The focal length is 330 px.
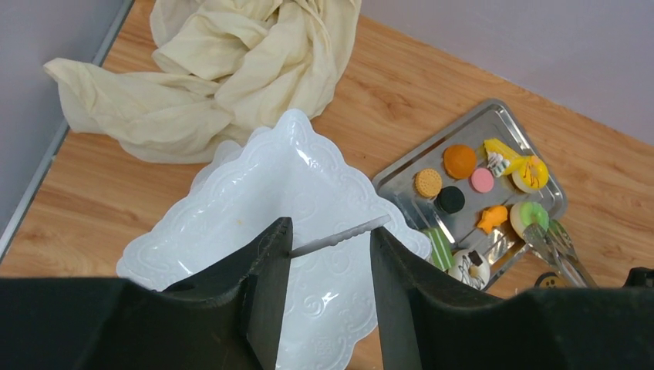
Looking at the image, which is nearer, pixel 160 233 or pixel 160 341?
pixel 160 341

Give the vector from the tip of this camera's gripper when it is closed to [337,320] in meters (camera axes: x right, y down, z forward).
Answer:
(0.004, 0.069, 0.071)

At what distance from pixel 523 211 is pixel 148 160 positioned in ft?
1.942

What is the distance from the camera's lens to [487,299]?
2.75 inches

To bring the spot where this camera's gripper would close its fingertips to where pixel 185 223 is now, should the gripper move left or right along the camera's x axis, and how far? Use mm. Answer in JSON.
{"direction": "left", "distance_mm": 89}

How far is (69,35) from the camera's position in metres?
0.425

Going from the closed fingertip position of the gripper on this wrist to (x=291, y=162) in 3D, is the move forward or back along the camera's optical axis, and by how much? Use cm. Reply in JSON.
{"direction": "forward", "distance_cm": 7.1}

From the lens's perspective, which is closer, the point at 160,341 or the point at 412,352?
the point at 160,341

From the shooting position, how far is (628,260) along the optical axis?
65.7 centimetres

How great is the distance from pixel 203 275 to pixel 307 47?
0.420 m

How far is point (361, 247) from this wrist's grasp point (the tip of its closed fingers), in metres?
0.087

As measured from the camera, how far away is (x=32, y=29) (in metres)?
0.371

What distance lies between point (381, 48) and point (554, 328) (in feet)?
2.048

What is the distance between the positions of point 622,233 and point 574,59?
0.370m

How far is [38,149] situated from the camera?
1.408 feet

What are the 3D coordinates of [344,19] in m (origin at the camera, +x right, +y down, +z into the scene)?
(0.017, -0.244, 0.478)

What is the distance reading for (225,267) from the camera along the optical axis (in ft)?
0.294

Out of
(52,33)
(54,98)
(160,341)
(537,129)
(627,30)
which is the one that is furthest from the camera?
(537,129)

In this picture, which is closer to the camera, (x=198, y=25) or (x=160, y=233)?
(x=160, y=233)

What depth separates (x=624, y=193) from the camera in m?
0.691

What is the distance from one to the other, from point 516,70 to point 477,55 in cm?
8.3

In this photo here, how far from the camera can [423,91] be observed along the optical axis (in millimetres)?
600

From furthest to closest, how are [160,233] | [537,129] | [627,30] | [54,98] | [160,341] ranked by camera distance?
[537,129] > [627,30] > [54,98] > [160,233] > [160,341]

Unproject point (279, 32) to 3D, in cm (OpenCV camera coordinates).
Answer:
(-6.8, -20.0, 42.5)

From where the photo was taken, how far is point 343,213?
0.226m

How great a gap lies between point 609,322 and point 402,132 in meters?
0.558

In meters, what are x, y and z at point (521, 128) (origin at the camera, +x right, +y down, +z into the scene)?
(0.362, -0.115, 0.633)
